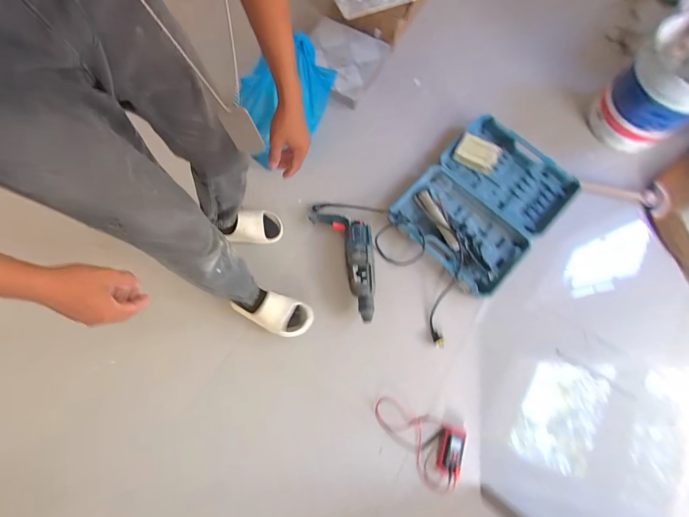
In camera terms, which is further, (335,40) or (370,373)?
(335,40)

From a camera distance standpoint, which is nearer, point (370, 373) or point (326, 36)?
point (370, 373)

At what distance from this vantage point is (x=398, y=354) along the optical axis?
105.1cm

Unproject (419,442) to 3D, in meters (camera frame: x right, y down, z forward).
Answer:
(0.213, 0.519, 0.960)

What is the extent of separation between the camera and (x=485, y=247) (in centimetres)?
113.0

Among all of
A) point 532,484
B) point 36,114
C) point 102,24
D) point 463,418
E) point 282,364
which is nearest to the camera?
point 36,114

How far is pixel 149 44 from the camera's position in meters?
0.479

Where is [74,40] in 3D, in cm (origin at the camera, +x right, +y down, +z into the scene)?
(-31.5, -25.4, 39.6)

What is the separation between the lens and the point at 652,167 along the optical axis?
4.134 ft

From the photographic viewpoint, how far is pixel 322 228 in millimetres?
1199

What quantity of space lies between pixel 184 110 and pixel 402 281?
78.8 cm

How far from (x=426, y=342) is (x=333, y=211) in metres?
0.533

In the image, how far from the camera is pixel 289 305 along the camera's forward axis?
101.3cm

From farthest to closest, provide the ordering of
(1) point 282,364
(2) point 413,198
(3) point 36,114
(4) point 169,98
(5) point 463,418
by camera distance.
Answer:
(2) point 413,198 → (1) point 282,364 → (5) point 463,418 → (4) point 169,98 → (3) point 36,114

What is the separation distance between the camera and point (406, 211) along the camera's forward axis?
119.7 cm

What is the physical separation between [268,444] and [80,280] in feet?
2.499

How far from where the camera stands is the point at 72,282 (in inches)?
15.79

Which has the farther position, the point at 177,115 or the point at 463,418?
the point at 463,418

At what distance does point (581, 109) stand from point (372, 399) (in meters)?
1.616

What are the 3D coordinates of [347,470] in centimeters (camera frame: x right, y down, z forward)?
(0.9, 57.7, 92.6)

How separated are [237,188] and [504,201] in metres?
0.924

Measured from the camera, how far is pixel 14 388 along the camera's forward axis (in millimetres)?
1331

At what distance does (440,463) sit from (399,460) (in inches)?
4.38
